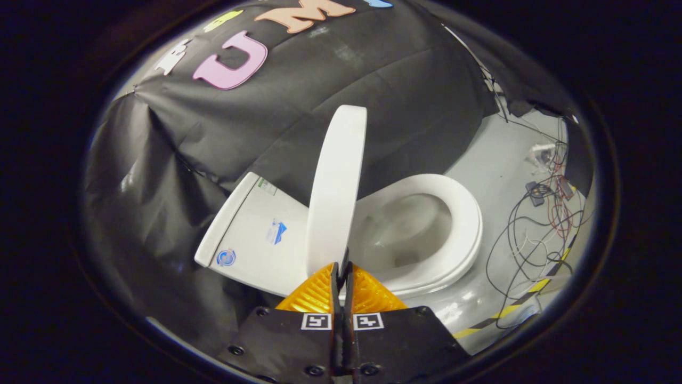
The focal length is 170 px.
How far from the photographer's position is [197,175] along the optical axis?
52.7cm

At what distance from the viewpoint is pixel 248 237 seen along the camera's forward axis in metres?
0.351

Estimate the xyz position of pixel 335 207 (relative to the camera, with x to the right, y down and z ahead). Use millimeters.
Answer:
(-7, 7, 124)

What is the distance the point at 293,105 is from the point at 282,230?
47.7 cm

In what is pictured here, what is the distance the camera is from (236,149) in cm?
56.0

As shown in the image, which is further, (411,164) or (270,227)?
(411,164)

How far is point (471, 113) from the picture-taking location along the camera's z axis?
0.594 m

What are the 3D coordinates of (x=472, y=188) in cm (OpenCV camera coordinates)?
(58.6, -5.8, 64.7)

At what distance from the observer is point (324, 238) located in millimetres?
130

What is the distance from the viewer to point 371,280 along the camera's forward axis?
10.9 centimetres

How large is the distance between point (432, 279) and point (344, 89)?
26.12 inches

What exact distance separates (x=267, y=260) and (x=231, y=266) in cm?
9.2

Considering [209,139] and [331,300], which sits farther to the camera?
[209,139]

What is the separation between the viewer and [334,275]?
0.115 meters

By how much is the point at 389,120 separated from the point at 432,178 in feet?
1.202

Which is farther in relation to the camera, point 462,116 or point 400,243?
point 462,116

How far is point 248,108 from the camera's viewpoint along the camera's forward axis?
19.02 inches

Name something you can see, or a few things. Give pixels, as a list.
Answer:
- black cloth wall [160, 160]
